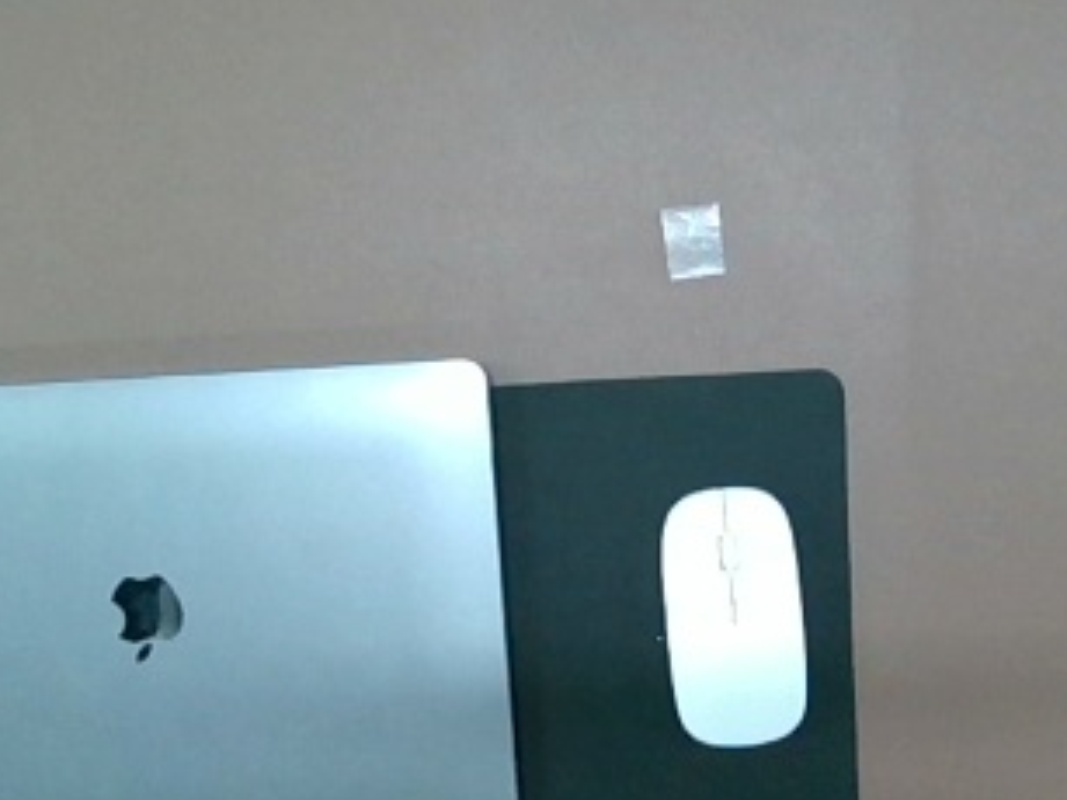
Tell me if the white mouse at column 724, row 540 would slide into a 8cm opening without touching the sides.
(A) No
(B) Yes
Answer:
(B) Yes
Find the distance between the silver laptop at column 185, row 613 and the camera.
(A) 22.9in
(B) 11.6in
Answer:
(A) 22.9in
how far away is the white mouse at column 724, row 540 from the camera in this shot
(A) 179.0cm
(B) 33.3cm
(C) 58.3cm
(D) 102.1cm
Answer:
(C) 58.3cm
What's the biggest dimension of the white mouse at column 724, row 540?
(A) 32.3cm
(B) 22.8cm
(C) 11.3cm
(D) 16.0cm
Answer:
(C) 11.3cm
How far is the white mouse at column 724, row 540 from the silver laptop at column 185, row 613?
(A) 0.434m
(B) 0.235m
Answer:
(B) 0.235m
